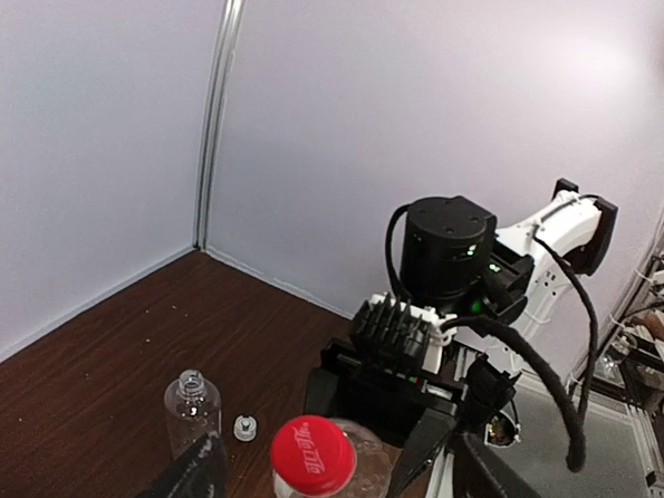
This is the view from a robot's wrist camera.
1. camera to pixel (233, 300) distance pls
I'd estimate 0.79 m.
2. Where along the depth axis is pixel (153, 198), counting from the camera?
0.78 m from the camera.
3. how far away is pixel (334, 473) from the camera in this shot
I'd estimate 0.12 m.
